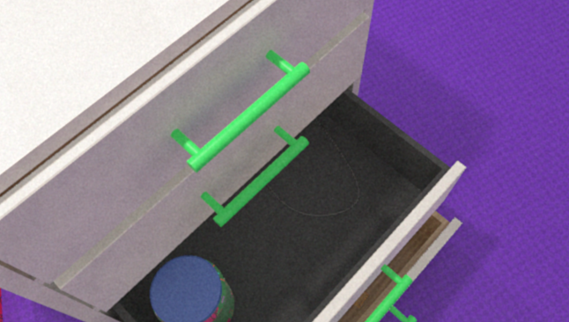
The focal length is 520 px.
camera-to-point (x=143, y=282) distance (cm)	64.2
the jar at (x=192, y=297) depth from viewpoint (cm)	53.1
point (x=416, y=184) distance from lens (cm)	67.7
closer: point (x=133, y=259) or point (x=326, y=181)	point (x=133, y=259)
